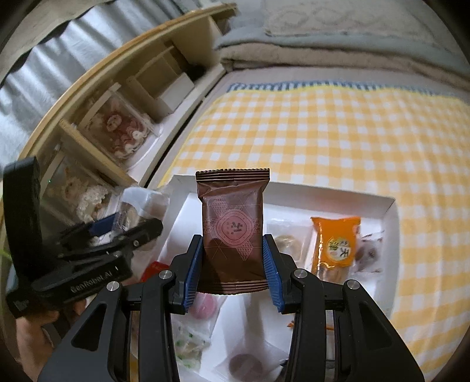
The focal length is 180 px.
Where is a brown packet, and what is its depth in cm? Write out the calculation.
Location: (231, 195)
Edge pixels: (202, 231), (261, 231)
Size in pixels = 261 - 202 = 59 px
Physical size ≈ 3.7 cm
Distance = focal length * physical size / size in pixels = 180 * 3.7 / 59 = 11.3 cm
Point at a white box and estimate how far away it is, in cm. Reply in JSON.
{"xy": [284, 200], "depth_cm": 21.0}
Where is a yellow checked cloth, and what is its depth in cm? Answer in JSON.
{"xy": [320, 143], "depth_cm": 25.9}
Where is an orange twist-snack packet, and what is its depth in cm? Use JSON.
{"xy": [335, 247], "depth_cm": 15.1}
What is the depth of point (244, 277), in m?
0.105
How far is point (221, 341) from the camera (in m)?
0.157
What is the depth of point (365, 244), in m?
0.147
